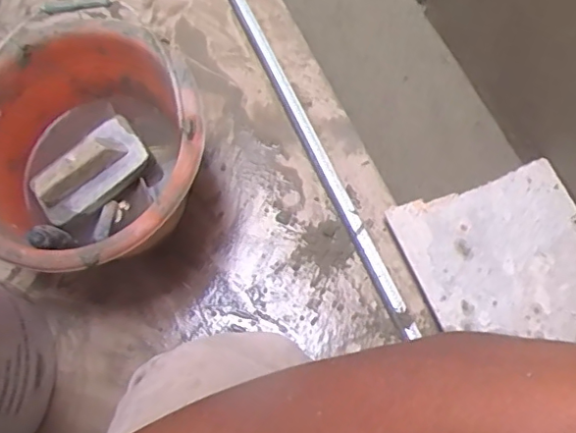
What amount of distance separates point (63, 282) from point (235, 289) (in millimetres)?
224

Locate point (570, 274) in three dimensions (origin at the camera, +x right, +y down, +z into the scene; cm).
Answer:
(35.4, 7.3, 71.0)

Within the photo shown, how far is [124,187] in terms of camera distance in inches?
27.33

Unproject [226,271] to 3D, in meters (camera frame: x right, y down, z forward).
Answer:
(-0.082, 0.073, 0.754)

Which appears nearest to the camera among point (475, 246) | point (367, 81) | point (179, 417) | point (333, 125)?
point (179, 417)

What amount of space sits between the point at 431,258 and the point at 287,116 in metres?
0.282

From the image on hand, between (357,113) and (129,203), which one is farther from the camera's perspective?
(357,113)

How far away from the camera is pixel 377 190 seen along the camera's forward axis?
0.784m

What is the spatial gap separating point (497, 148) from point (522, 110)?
2.60 inches

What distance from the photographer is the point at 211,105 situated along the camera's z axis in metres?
0.810

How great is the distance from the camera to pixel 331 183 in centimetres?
76.1

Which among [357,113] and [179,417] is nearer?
[179,417]

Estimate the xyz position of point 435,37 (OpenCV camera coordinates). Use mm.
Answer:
(234, -284, 901)

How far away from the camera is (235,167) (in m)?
0.795

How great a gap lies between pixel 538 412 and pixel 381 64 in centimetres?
78.6

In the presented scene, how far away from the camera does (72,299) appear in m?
0.751

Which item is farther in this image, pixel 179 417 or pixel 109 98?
pixel 109 98

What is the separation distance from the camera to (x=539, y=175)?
753 millimetres

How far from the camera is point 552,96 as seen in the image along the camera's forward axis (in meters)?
0.715

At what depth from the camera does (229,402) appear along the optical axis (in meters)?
0.208

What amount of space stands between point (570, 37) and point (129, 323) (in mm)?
634

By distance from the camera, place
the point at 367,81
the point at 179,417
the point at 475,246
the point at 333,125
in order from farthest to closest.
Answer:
1. the point at 367,81
2. the point at 333,125
3. the point at 475,246
4. the point at 179,417

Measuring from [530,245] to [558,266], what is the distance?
4.2 centimetres
